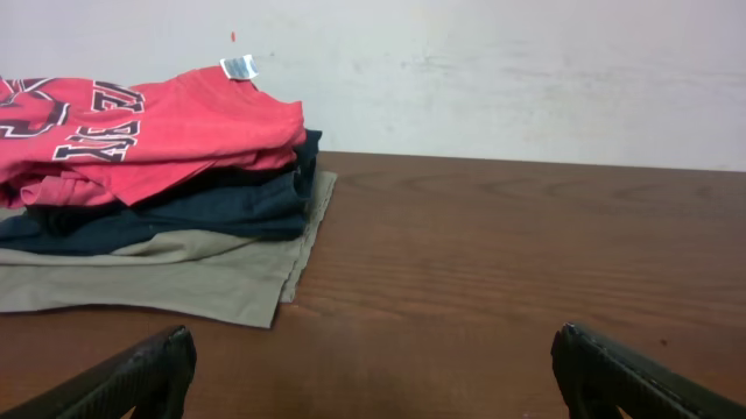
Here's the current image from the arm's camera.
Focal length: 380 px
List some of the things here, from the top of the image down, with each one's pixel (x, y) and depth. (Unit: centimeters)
1. red shirt: [65, 141]; 28.9 cm
2. dark navy folded cloth: [275, 208]; 34.2 cm
3. gray-green folded cloth: [222, 277]; 32.8 cm

